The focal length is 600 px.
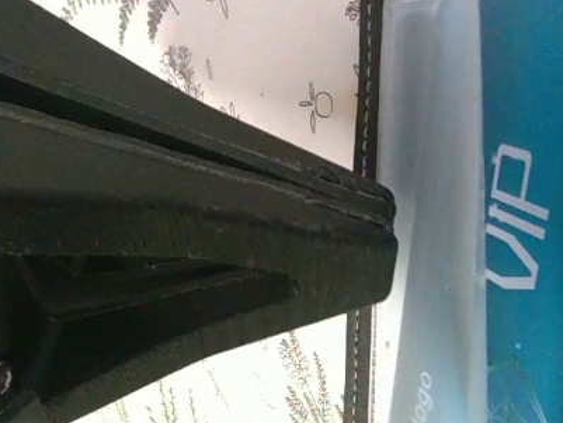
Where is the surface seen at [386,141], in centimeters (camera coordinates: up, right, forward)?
(1.3, 2.0, 11.3)

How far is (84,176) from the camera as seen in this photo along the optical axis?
7.4 centimetres

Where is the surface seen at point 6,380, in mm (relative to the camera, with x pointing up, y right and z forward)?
(-26, -43, 95)

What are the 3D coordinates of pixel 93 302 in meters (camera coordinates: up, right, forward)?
(-0.016, -0.034, 0.109)

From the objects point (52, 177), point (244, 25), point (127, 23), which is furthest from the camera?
point (127, 23)

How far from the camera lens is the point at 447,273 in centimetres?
10.0

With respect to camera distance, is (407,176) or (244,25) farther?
(244,25)

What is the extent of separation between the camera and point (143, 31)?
0.18 m

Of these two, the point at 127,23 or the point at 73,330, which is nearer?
the point at 73,330

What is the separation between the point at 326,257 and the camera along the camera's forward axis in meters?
0.09

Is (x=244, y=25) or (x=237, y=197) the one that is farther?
(x=244, y=25)

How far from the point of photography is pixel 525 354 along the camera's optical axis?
0.279ft

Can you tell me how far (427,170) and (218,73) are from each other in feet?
0.26

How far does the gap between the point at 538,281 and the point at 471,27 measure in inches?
1.50

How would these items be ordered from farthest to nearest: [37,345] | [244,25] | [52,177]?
[244,25] → [37,345] → [52,177]

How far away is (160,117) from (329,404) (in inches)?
3.54

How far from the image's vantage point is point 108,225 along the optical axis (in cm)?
7.5

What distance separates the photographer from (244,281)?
9.9 centimetres

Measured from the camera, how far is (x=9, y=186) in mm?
69

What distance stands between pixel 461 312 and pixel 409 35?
0.05 meters

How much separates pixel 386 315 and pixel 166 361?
0.05 meters

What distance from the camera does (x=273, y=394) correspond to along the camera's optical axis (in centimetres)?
16.1

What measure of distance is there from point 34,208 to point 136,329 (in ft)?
0.12
